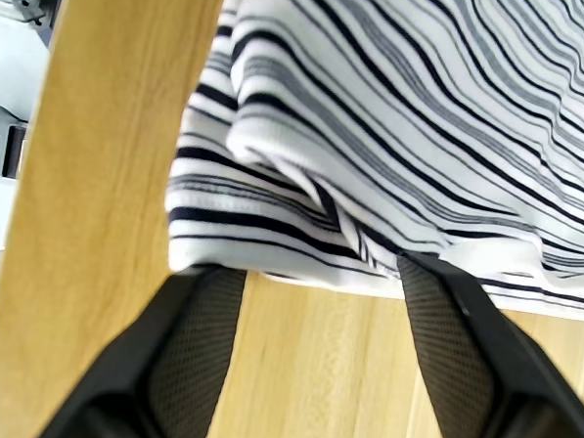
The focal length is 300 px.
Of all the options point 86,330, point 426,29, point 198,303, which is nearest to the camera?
point 198,303

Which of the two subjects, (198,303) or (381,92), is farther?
(381,92)

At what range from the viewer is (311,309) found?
118mm

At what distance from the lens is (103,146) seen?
0.092m

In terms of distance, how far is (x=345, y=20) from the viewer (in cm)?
11.0

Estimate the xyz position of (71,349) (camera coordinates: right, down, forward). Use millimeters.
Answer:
(-67, 40, 89)

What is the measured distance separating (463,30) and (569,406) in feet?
0.480

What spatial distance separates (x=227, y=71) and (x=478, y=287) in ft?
0.312

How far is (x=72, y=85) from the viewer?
0.090m

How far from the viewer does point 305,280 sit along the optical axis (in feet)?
0.367

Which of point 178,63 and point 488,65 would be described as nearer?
point 178,63

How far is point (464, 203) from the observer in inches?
5.56

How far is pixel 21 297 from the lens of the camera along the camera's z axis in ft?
0.277

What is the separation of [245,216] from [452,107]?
107mm

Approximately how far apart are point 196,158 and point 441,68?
11.0cm

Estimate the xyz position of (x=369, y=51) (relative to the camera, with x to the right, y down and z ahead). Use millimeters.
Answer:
(29, -63, 116)

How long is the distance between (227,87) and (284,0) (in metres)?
0.033

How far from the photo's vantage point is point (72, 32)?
89 mm

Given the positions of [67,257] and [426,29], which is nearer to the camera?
[67,257]

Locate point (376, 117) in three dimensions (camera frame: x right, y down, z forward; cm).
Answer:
(3.4, -4.0, 12.1)

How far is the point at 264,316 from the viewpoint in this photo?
0.359 feet

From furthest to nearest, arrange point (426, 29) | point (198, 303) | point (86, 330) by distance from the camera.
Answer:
point (426, 29)
point (86, 330)
point (198, 303)
